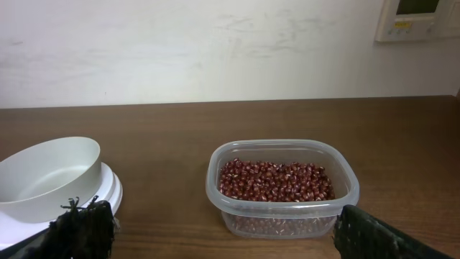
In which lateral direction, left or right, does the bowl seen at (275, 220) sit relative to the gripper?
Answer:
Right.
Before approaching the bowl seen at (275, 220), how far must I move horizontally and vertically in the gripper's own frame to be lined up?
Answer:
Right: 0.047 m, down: 0.110 m.
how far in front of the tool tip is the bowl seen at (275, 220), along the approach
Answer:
0.104 m.
